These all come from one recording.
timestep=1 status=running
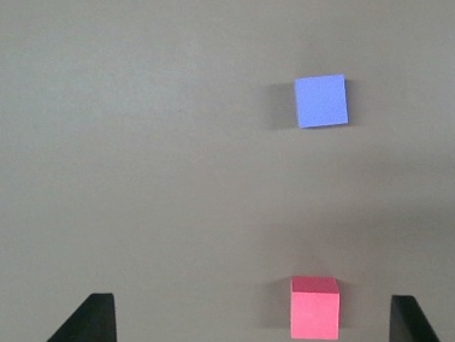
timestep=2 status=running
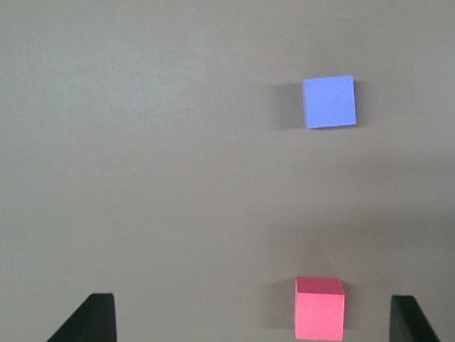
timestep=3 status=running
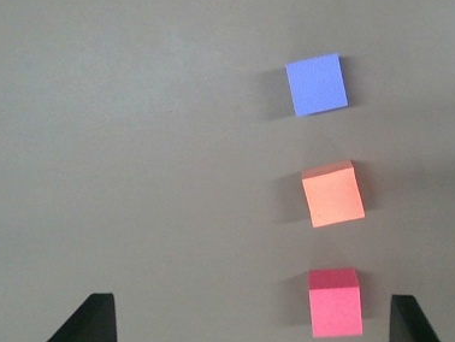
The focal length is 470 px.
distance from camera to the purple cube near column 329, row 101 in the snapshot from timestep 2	23 inches
